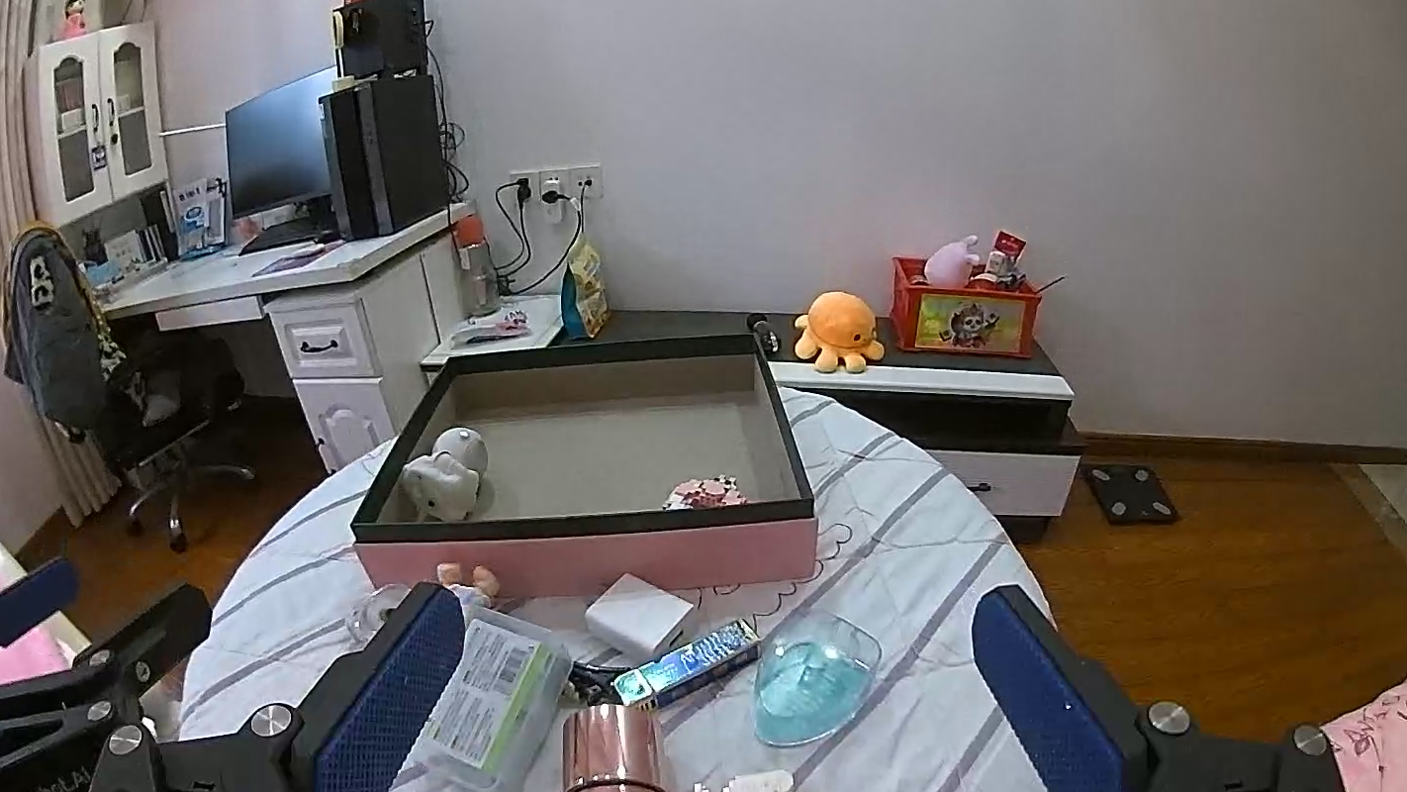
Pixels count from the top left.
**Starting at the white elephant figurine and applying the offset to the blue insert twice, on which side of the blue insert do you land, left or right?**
right

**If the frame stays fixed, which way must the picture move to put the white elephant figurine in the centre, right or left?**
right

